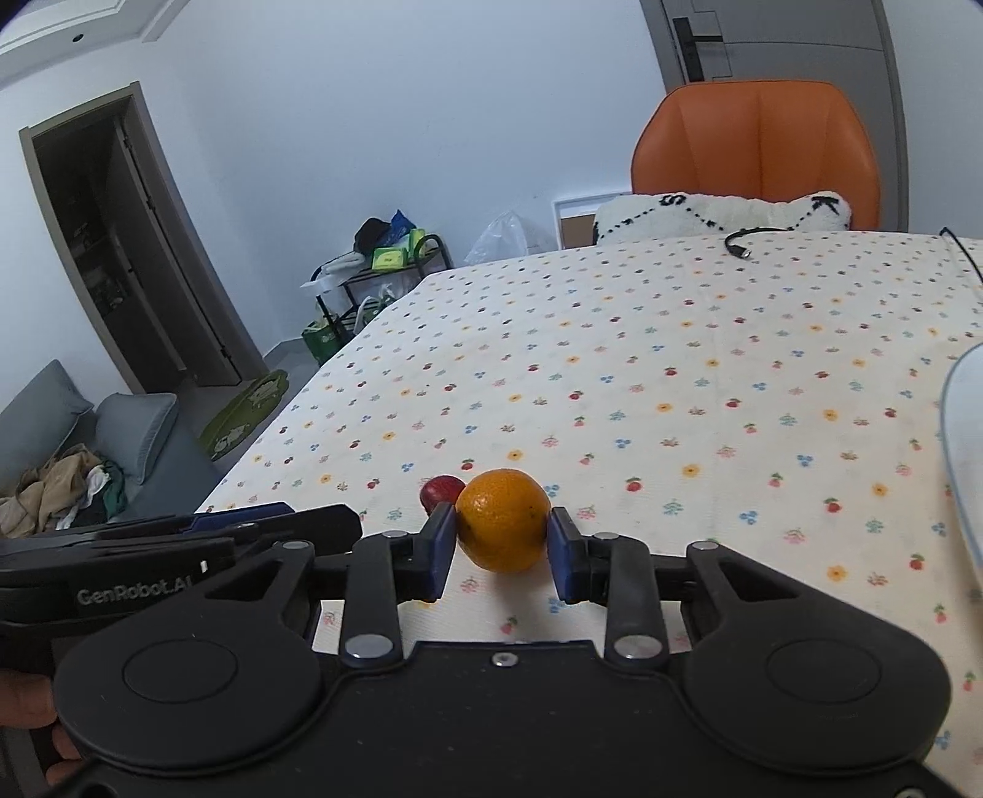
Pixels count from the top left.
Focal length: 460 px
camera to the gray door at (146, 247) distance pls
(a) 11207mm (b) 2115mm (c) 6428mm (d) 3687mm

(b)

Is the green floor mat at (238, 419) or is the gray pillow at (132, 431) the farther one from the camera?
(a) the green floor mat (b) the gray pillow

(a)

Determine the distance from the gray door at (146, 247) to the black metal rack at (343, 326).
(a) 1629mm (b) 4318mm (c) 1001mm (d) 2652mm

(a)

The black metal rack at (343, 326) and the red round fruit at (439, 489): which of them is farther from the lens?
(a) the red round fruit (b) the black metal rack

(b)

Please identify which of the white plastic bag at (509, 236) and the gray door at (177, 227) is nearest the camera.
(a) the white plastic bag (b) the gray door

(a)

